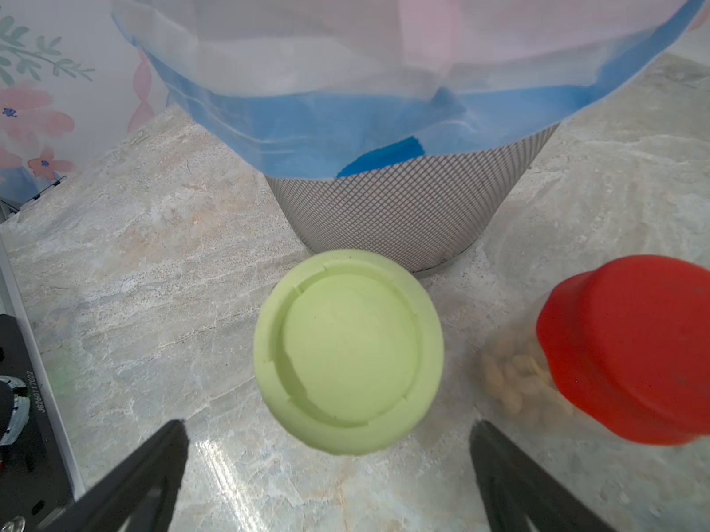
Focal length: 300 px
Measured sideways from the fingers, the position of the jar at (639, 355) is 4.6 inches to the right.
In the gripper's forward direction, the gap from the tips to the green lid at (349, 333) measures 1.7 inches.
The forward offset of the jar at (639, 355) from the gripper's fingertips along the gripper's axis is 1.0 inches.
